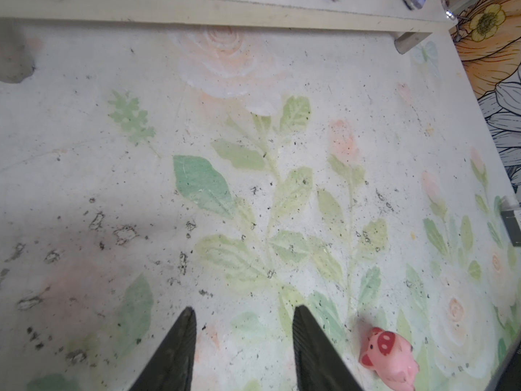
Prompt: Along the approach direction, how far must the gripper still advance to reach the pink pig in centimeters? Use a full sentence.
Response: The pink pig lies ahead of the gripper tips, along the gripper axis, by 4.5 cm.

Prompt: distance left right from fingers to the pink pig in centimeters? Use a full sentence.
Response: The side-to-side move that centers the gripper on the pink pig is 10.5 cm right.

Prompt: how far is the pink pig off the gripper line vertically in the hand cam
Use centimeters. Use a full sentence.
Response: In the tool frame, the up-or-down offset from the tool line to the pink pig is 9.7 cm down.

